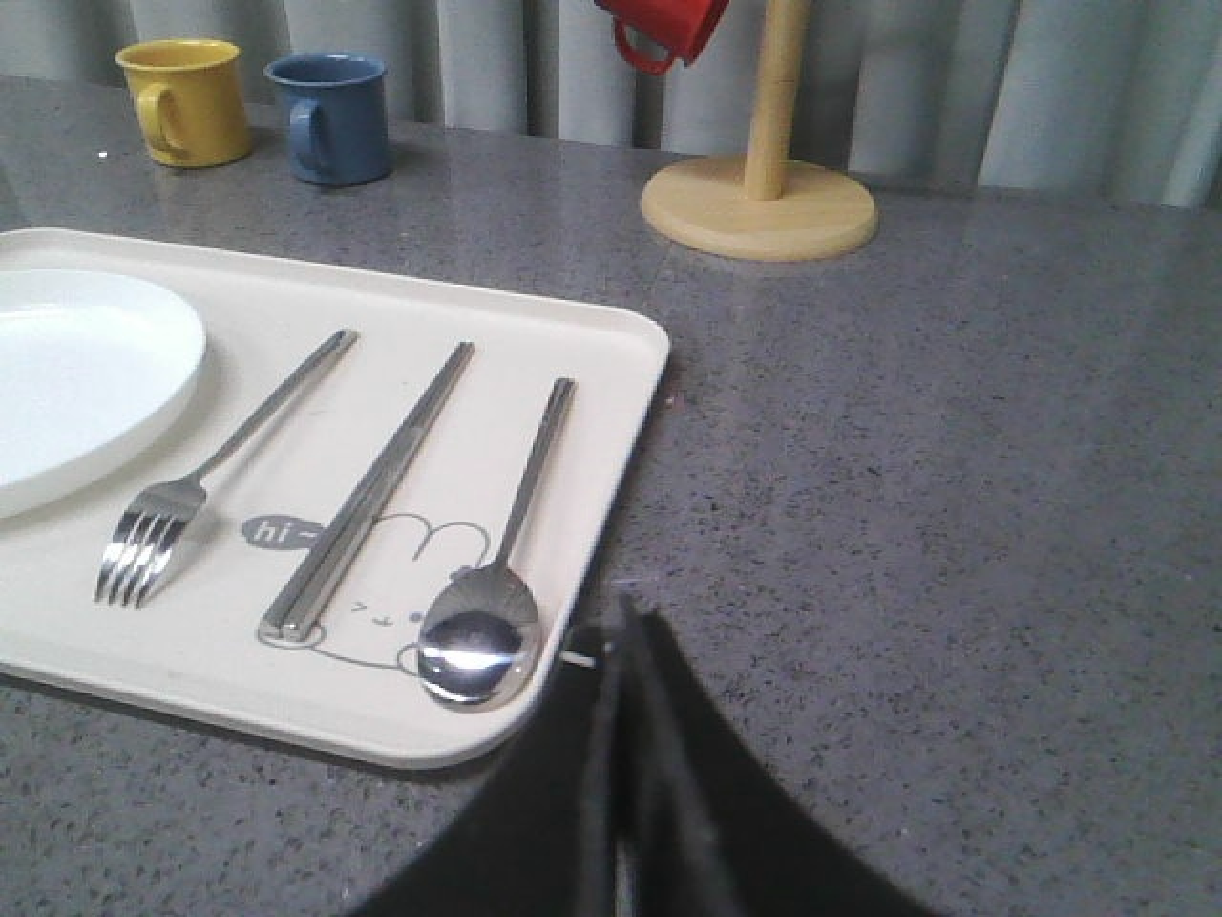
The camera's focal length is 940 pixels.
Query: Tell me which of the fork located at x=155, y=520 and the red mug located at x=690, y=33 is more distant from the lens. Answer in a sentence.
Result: Between the red mug located at x=690, y=33 and the fork located at x=155, y=520, the one that lies farther from the camera is the red mug.
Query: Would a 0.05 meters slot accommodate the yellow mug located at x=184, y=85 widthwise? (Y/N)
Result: N
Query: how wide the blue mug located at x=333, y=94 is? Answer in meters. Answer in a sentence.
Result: The breadth of the blue mug located at x=333, y=94 is about 0.061 meters.
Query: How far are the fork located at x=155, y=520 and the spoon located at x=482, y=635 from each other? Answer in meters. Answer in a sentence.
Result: Measured point to point, the fork located at x=155, y=520 and the spoon located at x=482, y=635 are 0.124 meters apart.
